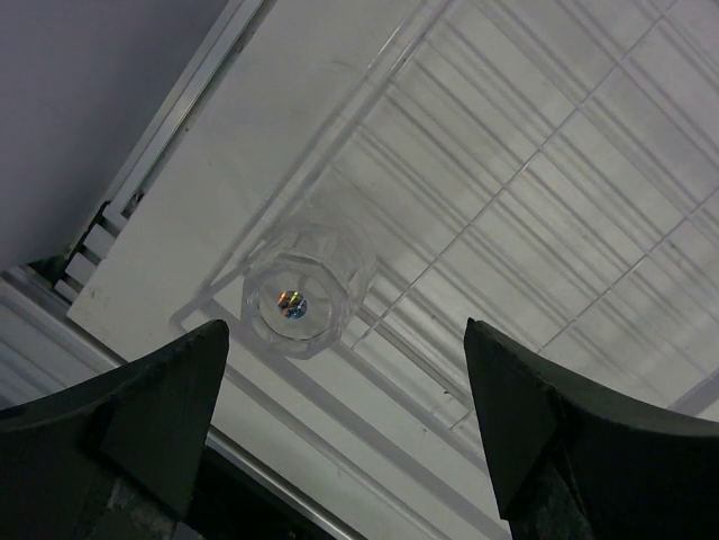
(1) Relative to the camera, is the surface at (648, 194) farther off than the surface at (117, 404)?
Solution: Yes.
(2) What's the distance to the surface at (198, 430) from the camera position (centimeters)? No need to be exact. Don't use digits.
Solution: Thirteen centimetres.
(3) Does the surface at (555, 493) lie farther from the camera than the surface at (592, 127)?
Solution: No.
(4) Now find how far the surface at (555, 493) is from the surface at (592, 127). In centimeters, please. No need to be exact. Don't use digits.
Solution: Twenty-four centimetres.
